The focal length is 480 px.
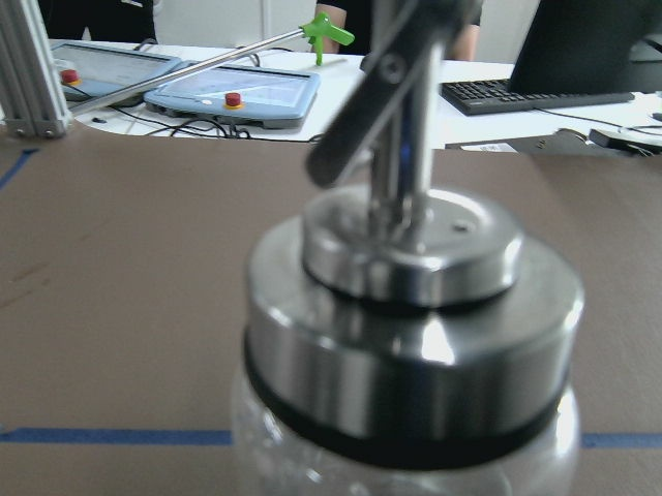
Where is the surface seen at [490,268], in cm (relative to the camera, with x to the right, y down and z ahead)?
(6.0, 0.8, 18.1)

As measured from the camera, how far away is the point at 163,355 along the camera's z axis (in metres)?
0.344

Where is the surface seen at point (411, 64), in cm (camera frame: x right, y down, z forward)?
(2.6, -5.9, 15.6)

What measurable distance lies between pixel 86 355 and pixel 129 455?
89 millimetres

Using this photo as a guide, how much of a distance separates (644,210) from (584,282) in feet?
0.585

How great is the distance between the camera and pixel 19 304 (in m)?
0.373

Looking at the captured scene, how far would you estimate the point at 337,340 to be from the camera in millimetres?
168

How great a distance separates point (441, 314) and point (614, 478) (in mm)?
216

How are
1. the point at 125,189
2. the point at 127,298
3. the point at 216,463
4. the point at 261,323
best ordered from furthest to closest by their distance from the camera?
the point at 125,189 → the point at 127,298 → the point at 216,463 → the point at 261,323

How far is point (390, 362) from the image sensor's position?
0.534 ft

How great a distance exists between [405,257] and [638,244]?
1.407ft

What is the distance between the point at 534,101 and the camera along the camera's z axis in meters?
1.011

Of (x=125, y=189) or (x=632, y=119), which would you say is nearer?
(x=125, y=189)

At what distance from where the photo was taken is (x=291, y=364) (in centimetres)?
17.8

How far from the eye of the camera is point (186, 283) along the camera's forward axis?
0.403 meters

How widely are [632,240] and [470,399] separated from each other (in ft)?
1.387

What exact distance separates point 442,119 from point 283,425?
85.0 centimetres

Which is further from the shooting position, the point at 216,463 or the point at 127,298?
the point at 127,298

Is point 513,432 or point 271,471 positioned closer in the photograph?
point 513,432

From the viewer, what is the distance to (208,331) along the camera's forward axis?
1.196ft

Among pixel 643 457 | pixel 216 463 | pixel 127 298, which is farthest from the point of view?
pixel 127 298

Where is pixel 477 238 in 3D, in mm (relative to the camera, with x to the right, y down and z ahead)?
(57, -3, 187)

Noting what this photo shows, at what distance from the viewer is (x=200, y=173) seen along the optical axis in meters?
0.540
